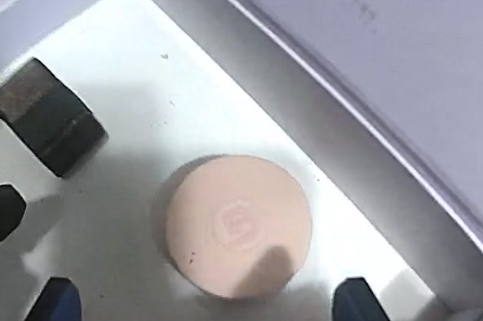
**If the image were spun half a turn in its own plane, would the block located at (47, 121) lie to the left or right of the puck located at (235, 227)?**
right

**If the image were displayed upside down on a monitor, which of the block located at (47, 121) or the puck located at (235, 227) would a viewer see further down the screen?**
the block

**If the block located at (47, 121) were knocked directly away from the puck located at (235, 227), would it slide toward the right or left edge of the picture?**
left

